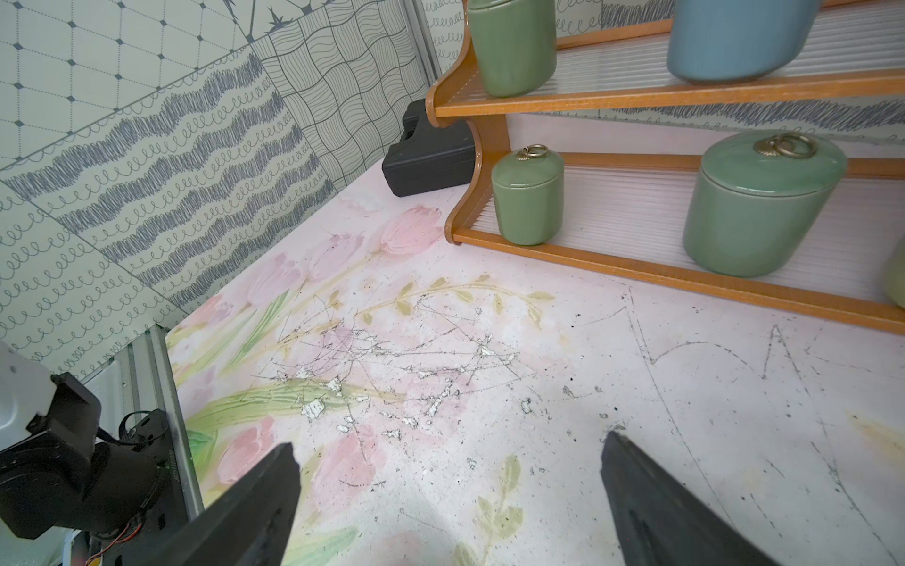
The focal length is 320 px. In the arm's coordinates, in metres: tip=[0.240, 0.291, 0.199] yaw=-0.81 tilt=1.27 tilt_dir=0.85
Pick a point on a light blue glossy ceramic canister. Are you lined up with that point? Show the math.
Light blue glossy ceramic canister: pixel (733, 40)
Going straight down, the gripper lands at: (523, 552)
Offset right in the image ~ 0.185 m
Offset up in the image ~ 0.203 m
Image right, in the arm's axes = (cos(yaw), sin(yaw)) = (cos(-0.81), sin(-0.81)) = (0.689, -0.724)
Image up, in the arm's axes = (-sin(yaw), cos(yaw)) = (0.724, 0.689)
Move = offset right * image right + offset up * image up = 0.185 * (0.689, -0.724) + 0.203 * (0.724, 0.689) = (0.274, 0.006) m
Target = tip + move = (0.240, 0.291) + (0.274, 0.006) = (0.514, 0.297) m
Length of the move = sqrt(0.274**2 + 0.006**2) = 0.274 m
Lined up (within 0.02 m)? 0.274 >= 0.02, so no
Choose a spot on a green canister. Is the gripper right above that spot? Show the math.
Green canister: pixel (768, 175)
Going straight down, the gripper lands at: (523, 552)
Offset right in the image ~ 0.213 m
Offset up in the image ~ 0.174 m
Image right, in the arm's axes = (cos(yaw), sin(yaw)) = (cos(-0.81), sin(-0.81)) = (0.689, -0.724)
Image up, in the arm's axes = (-sin(yaw), cos(yaw)) = (0.724, 0.689)
Move = offset right * image right + offset up * image up = 0.213 * (0.689, -0.724) + 0.174 * (0.724, 0.689) = (0.273, -0.034) m
Target = tip + move = (0.240, 0.291) + (0.273, -0.034) = (0.513, 0.257) m
Length of the move = sqrt(0.273**2 + (-0.034)**2) = 0.275 m
Lined up (within 0.02 m)? 0.275 >= 0.02, so no
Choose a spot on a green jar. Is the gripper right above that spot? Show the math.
Green jar: pixel (526, 175)
Going straight down, the gripper lands at: (523, 552)
Offset right in the image ~ 0.058 m
Offset up in the image ~ 0.258 m
Image right, in the arm's axes = (cos(yaw), sin(yaw)) = (cos(-0.81), sin(-0.81)) = (0.689, -0.724)
Image up, in the arm's axes = (-sin(yaw), cos(yaw)) = (0.724, 0.689)
Move = offset right * image right + offset up * image up = 0.058 * (0.689, -0.724) + 0.258 * (0.724, 0.689) = (0.227, 0.136) m
Target = tip + move = (0.240, 0.291) + (0.227, 0.136) = (0.467, 0.427) m
Length of the move = sqrt(0.227**2 + 0.136**2) = 0.265 m
Lined up (within 0.02 m)? 0.265 >= 0.02, so no
